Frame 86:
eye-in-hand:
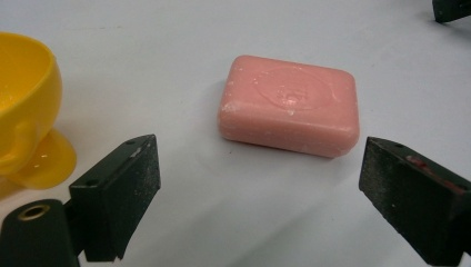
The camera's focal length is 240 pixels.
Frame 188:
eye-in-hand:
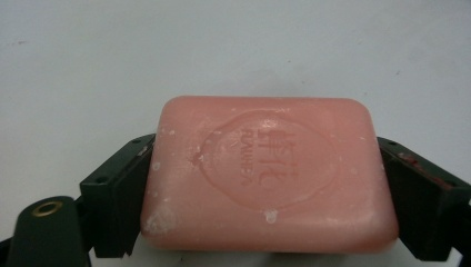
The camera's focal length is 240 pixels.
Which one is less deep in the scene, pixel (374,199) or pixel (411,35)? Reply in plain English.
Should be pixel (374,199).

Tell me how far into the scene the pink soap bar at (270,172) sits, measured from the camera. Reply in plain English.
It's 71 millimeters away.

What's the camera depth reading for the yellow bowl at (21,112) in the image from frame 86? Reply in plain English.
Close to 90 millimeters.

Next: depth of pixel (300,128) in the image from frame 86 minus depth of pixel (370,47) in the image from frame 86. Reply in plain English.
About -79 millimeters.

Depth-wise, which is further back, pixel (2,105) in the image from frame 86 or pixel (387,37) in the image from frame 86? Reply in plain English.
Pixel (387,37) in the image from frame 86 is further away.

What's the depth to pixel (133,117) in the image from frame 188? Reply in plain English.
It's 116 millimeters away.

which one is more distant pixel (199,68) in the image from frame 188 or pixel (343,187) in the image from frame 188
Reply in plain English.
Farther: pixel (199,68) in the image from frame 188

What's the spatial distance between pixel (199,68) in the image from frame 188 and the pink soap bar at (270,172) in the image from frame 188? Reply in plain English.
Best guess: 81 millimeters.

